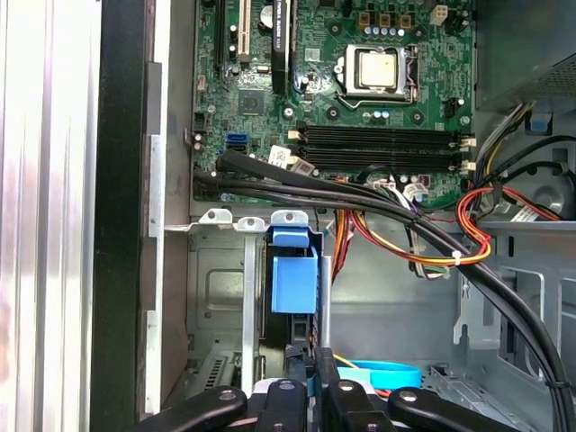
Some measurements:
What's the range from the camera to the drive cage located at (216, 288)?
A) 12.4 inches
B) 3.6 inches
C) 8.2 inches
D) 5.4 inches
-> A
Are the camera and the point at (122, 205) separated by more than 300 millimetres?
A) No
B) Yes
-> A
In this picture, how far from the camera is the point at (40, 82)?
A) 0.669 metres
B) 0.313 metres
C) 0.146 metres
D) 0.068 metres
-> B
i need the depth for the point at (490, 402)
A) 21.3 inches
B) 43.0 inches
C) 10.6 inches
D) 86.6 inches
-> C
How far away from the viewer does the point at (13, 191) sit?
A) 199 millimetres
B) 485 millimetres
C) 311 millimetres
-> C
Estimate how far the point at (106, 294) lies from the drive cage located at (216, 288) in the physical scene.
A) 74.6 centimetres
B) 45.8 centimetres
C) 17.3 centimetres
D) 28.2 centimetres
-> C
